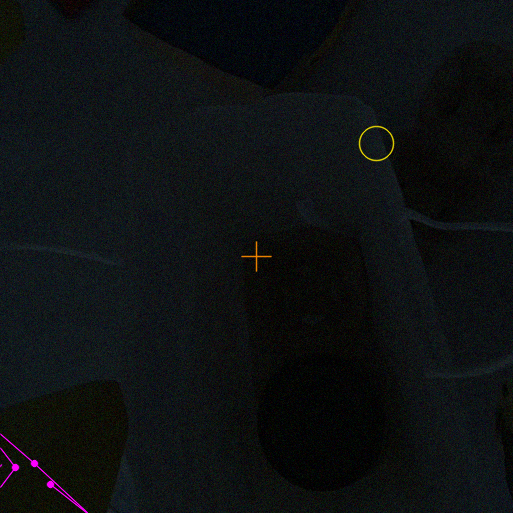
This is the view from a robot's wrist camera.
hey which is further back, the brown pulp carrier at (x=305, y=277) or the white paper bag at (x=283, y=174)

The brown pulp carrier

